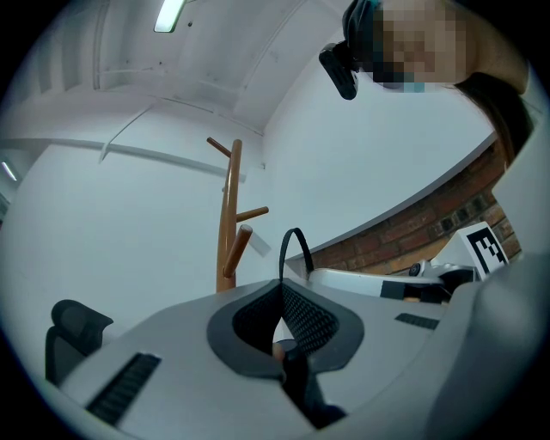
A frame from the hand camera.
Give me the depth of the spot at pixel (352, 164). 17.8 in
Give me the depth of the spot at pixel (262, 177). 39.6 in
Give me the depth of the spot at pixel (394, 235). 15.2 in
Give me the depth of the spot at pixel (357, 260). 19.3 in
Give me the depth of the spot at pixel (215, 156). 35.1 in
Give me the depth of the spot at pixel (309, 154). 27.1 in
